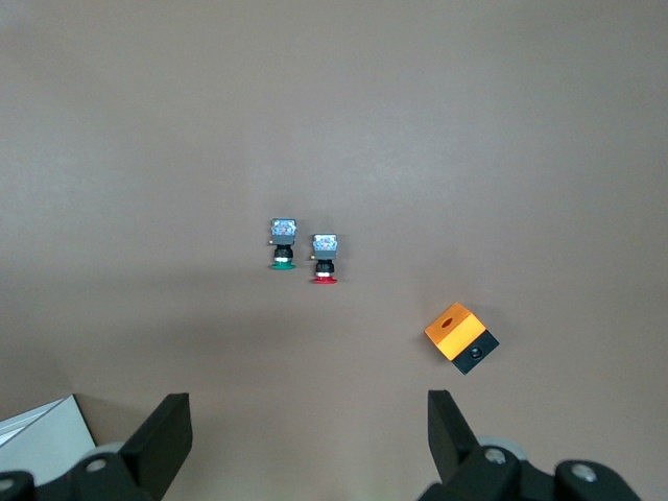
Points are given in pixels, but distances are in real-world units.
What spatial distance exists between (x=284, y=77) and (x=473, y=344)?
489mm

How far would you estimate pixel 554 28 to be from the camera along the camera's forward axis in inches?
24.03

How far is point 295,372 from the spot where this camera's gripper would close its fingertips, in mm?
527

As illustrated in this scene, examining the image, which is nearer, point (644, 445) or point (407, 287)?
point (407, 287)

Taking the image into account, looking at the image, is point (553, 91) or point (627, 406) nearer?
point (553, 91)

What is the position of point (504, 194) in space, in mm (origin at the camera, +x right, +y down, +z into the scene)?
(268, -91, 640)

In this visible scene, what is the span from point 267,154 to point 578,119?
490mm

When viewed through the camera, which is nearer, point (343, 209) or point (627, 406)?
point (343, 209)

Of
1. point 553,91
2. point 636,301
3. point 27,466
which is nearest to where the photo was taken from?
point 27,466

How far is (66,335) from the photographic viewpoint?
649 millimetres

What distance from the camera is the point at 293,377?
67.0cm

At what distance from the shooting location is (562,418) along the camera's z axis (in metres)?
0.691

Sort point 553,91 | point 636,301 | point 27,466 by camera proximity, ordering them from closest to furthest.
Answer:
point 27,466
point 553,91
point 636,301

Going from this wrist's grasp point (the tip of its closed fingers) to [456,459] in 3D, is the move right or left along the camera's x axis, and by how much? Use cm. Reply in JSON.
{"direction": "right", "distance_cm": 4.5}

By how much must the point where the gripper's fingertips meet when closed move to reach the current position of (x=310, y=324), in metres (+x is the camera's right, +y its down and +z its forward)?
(-0.031, 0.058, 0.496)

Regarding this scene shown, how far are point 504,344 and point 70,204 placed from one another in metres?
0.735

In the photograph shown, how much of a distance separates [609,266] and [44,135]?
0.920 meters

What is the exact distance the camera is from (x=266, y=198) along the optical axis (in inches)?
24.93

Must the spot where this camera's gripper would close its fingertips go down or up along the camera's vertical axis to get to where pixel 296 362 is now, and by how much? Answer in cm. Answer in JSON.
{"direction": "down", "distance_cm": 12.3}

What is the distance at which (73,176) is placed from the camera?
62.1cm

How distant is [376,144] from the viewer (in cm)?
62.7

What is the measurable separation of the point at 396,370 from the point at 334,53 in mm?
511

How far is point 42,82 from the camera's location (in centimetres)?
60.3

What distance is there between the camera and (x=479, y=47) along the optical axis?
2.006 feet

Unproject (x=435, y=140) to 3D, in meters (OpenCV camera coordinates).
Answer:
(0.155, -0.174, 0.628)

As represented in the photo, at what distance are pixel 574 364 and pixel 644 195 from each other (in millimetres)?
299

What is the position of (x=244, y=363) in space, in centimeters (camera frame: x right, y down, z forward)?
(-15.1, 18.4, 66.4)
